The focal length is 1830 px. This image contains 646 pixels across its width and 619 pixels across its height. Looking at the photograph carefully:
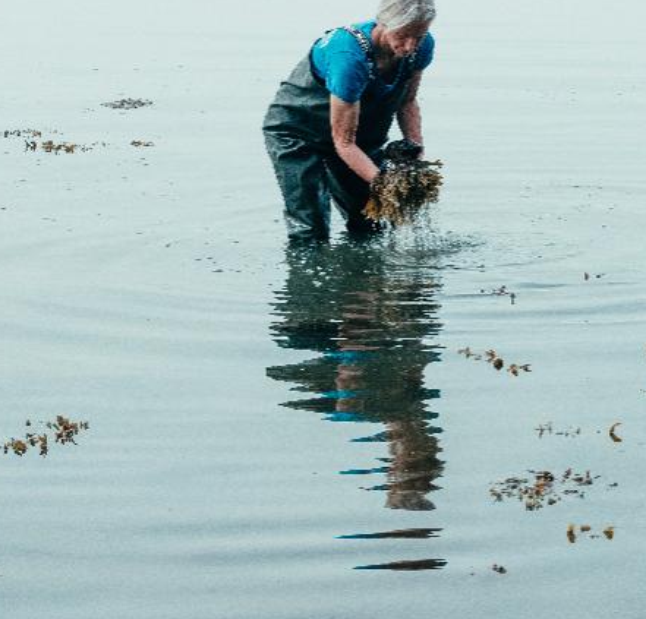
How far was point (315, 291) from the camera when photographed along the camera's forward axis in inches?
594

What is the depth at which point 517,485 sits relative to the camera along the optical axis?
10.5 metres

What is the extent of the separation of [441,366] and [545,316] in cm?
169

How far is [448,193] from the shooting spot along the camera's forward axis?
1961cm

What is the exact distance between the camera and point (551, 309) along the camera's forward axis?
14527mm

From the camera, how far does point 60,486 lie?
10722 mm

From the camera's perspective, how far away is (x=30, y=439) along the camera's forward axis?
1157 cm

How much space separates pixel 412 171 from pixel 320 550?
19.9ft

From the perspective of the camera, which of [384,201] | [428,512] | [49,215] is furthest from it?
[49,215]

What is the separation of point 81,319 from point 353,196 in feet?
9.00

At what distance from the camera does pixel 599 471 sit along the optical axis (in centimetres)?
1072

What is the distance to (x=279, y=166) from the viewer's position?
15521 mm

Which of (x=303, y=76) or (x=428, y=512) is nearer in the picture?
(x=428, y=512)

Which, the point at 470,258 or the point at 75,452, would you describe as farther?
the point at 470,258

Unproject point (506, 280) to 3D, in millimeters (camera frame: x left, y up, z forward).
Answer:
(-1552, 248, 15479)

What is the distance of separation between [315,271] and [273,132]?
1249mm

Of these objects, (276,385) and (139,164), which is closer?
(276,385)

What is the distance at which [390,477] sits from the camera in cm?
1065

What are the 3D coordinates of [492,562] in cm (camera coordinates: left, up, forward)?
(-87, -129, 935)

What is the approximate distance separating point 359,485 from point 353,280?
5024mm

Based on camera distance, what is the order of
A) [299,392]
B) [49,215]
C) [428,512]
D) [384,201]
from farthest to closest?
[49,215] → [384,201] → [299,392] → [428,512]

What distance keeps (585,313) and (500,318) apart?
0.71 metres

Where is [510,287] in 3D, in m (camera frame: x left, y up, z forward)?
(-1.56, 0.18, 15.24)
